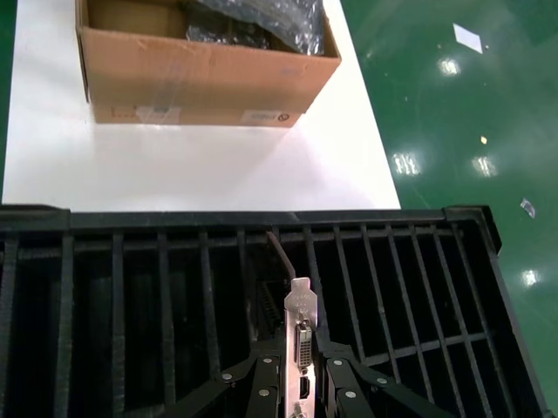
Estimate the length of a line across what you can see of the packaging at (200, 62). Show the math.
Real span ≈ 30.6 cm
Edge pixels: (81, 60), (338, 65)
Apparent span = √((338 - 81)² + (65 - 60)²) = 257 px
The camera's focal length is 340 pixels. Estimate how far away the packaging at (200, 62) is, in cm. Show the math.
Depth = focal length × real span / apparent span = 340 × 30.6 / 257 = 40.5 cm
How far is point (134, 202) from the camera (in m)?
0.452
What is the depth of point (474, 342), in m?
0.438
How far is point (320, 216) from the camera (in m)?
0.374
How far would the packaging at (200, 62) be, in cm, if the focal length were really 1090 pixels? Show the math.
Depth = focal length × real span / apparent span = 1090 × 30.6 / 257 = 129.8 cm
